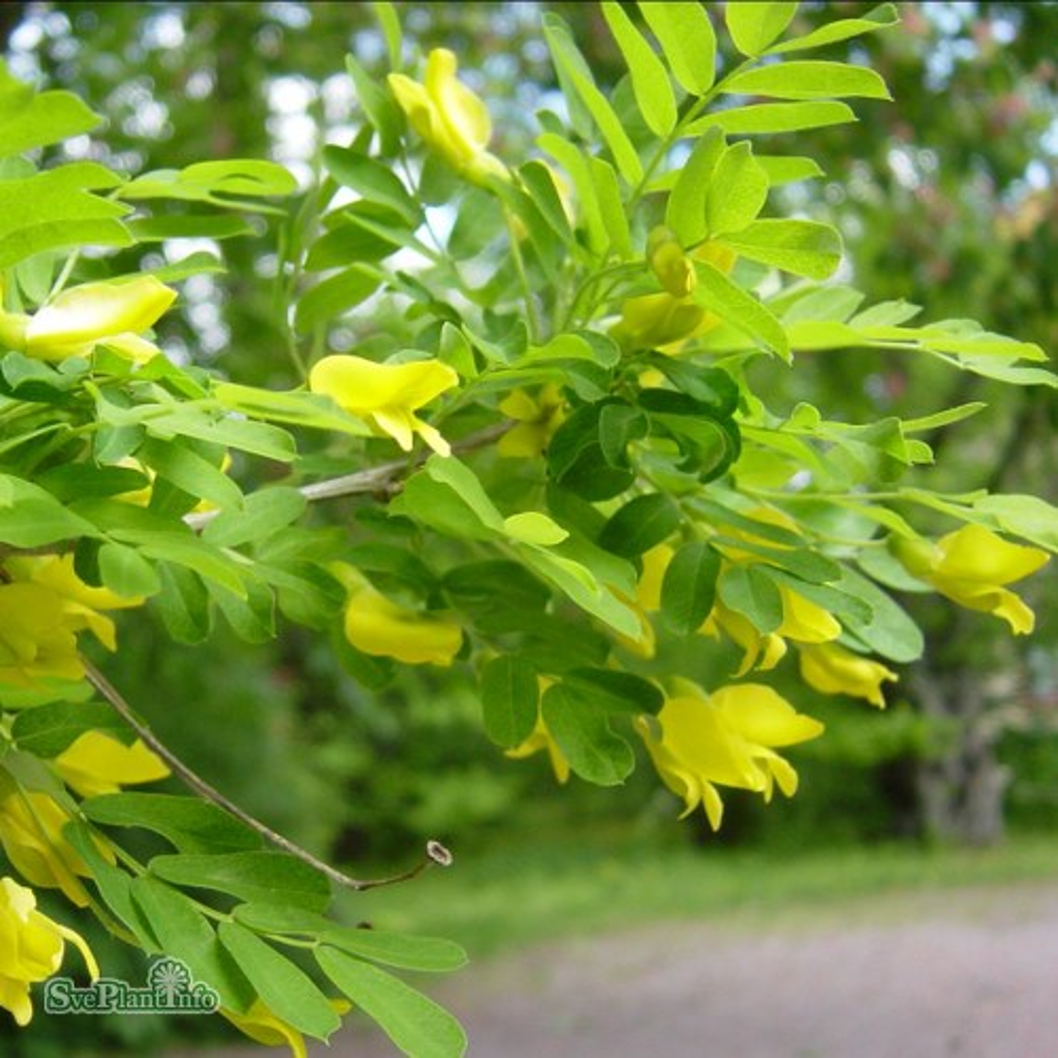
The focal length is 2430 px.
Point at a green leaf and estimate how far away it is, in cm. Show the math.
Location: (248, 877)
Endpoints: (151, 862), (329, 887)
Size in the image = sqrt((329 - 151)**2 + (887 - 862)**2) = 180 px
Physical size ~ 2.4 cm
Depth = focal length * physical size / size in the image = 2430 * 2.4 / 180 = 32.4 cm
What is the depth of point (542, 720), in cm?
36.7
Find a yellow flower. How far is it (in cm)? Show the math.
Location: (724, 743)
Endpoints: (648, 750), (822, 731)
Size in the image = sqrt((822 - 648)**2 + (750 - 731)**2) = 175 px
Physical size ~ 2.6 cm
Depth = focal length * physical size / size in the image = 2430 * 2.6 / 175 = 36.1 cm
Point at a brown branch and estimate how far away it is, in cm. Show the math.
Location: (242, 815)
Endpoints: (85, 671), (394, 883)
Size in the image = sqrt((394 - 85)**2 + (883 - 671)**2) = 375 px
Physical size ~ 5.3 cm
Depth = focal length * physical size / size in the image = 2430 * 5.3 / 375 = 34.3 cm
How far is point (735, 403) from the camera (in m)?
0.333
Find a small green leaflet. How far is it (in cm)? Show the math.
Location: (807, 81)
Endpoints: (724, 81), (883, 83)
Size in the image = sqrt((883 - 724)**2 + (83 - 81)**2) = 159 px
Physical size ~ 2.2 cm
Depth = focal length * physical size / size in the image = 2430 * 2.2 / 159 = 33.6 cm
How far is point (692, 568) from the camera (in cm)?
34.6
